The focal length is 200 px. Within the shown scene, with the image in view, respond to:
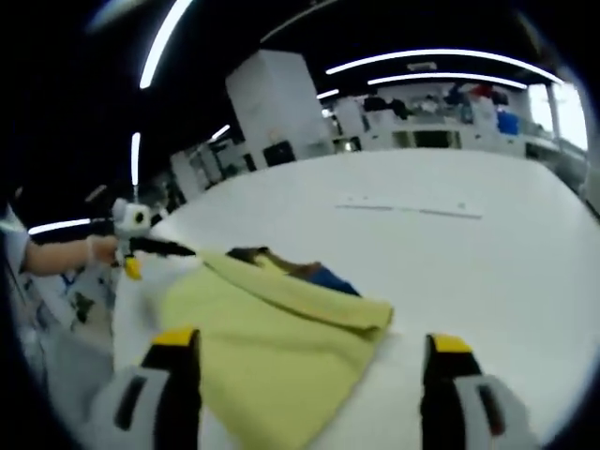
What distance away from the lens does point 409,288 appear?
0.612 ft

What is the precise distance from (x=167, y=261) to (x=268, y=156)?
249.5 centimetres

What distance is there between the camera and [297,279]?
0.724 ft

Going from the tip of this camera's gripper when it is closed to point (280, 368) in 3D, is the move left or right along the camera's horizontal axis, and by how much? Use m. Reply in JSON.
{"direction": "left", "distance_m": 0.036}

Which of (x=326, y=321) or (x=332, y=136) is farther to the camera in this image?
(x=332, y=136)

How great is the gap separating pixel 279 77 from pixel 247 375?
11.008ft

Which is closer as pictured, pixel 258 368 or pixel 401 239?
pixel 258 368

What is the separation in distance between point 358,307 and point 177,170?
623.3 centimetres

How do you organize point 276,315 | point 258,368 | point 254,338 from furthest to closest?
point 276,315, point 254,338, point 258,368

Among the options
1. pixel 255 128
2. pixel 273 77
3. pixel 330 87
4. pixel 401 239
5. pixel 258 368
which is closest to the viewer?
pixel 258 368

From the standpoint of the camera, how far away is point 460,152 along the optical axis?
55.8cm

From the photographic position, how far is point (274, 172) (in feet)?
3.51

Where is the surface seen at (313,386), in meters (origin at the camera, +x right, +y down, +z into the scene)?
(0.004, 0.116, 0.125)

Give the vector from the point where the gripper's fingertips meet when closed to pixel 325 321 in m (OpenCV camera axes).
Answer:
(0.005, 0.022, 0.049)

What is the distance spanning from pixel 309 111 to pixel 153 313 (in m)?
3.40

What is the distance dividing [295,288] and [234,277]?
11.6 centimetres

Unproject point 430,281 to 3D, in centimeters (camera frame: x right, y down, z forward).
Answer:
(13.3, 4.5, 18.2)

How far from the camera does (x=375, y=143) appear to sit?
200.9 centimetres

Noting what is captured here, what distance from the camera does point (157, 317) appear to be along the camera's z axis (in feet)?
0.84

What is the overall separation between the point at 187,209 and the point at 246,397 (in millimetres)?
1284

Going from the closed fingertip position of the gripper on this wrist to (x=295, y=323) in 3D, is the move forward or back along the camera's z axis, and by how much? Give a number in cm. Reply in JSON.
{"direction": "forward", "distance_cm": 5.8}

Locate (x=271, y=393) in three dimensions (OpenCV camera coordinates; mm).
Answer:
(-31, 129, 128)

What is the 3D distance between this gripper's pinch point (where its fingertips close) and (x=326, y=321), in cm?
5.3

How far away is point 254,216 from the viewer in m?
0.53

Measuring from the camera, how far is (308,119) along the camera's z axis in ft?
9.08

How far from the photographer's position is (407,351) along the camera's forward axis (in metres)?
0.13

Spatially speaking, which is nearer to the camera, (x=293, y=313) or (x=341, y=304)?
(x=341, y=304)
